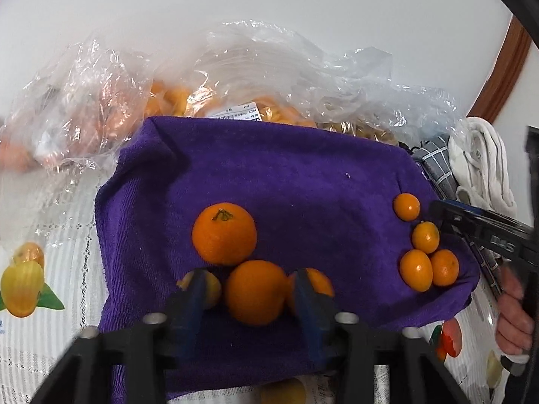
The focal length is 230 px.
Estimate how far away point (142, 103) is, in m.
0.18
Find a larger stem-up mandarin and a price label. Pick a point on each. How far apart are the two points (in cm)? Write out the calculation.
Larger stem-up mandarin: pixel (224, 233), depth ~ 13.6 cm
Price label: pixel (239, 112), depth ~ 22.5 cm
Offset across the image ~ 11.8 cm
Depth offset = 22.5 - 13.6 = 8.9 cm
Total distance = sqrt(offset across the image**2 + depth offset**2) = sqrt(11.8**2 + 8.9**2) = 14.8 cm
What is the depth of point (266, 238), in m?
0.18
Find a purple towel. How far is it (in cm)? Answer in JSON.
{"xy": [273, 165], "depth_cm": 22.8}
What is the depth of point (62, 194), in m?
0.16
